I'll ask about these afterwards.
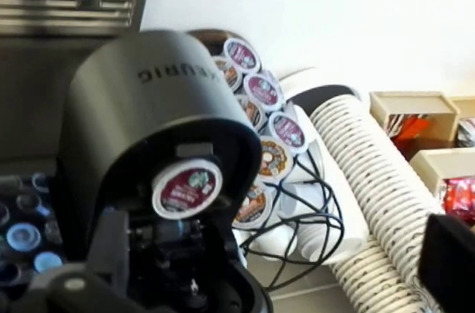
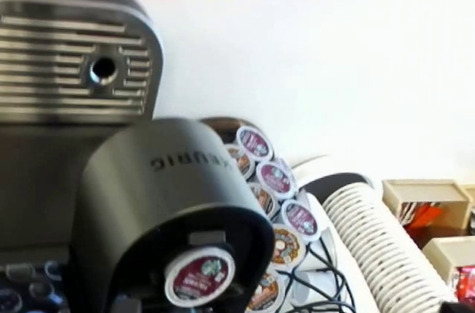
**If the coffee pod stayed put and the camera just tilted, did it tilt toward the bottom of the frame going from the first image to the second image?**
no

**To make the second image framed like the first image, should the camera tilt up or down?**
down

